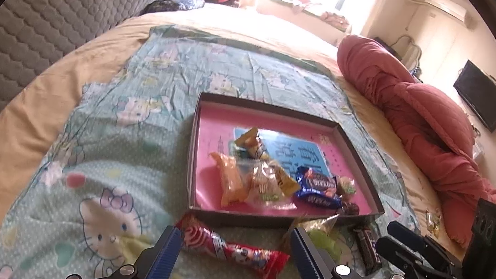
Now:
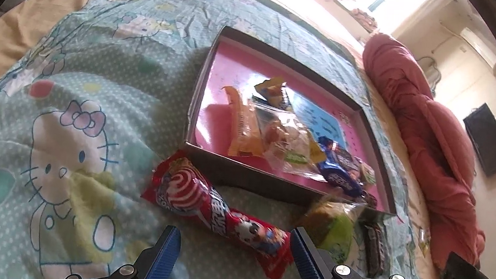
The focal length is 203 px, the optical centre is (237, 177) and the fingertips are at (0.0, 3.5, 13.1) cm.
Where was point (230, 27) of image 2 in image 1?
[206, 91]
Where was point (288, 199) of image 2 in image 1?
[275, 226]
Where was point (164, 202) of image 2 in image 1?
[184, 246]
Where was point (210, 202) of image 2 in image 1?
[212, 241]
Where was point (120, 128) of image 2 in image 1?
[144, 203]
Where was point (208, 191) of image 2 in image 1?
[210, 234]
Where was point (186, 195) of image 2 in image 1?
[196, 239]
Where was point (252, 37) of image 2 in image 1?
[226, 96]
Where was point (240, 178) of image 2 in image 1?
[234, 220]
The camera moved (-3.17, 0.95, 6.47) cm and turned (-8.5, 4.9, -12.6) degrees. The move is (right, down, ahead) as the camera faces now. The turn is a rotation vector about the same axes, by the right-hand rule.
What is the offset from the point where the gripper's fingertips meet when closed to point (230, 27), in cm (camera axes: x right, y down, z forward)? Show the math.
Same point in image 1: (206, 91)
Lens distortion: large, but it mostly cancels out here
With the camera's turn undone = (206, 91) rotated by (8.5, -4.9, 12.6) degrees = (210, 44)
Parallax in x = 210 - 230 = -20 px
Pixels from centre = 210 - 237 = -27 px
Depth = (focal length · move right - pixels from centre · move ahead) / parallax = (203 · (-3.17) - (-27) · 6.47) / (-20) = (-643.51 - (-174.69)) / (-20) = -468.82 / (-20) = 23.4 cm
Right of the camera ≈ -1.0 cm
Down from the camera ≈ -21.6 cm
From the fingertips = (right, down, depth) - fingertips = (-1.0, -21.6, 23.4) - (0.0, 3.5, 13.1) = (-1.0, -25.1, 10.3) cm
Between the fingers? no
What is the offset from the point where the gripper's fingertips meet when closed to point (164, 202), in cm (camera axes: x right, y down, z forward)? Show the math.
Same point in image 1: (184, 246)
Lens distortion: small
With the camera's turn undone = (184, 246) rotated by (8.5, -4.9, 12.6) degrees = (157, 201)
Parallax in x = 157 - 164 = -7 px, too small to triangulate
Depth by eye ≈ 11.8 cm
Right of the camera ≈ -4.5 cm
Down from the camera ≈ 1.5 cm
From the fingertips = (right, down, depth) - fingertips = (-4.5, 1.5, 11.8) - (0.0, 3.5, 13.1) = (-4.5, -2.0, -1.3) cm
Between the fingers? no
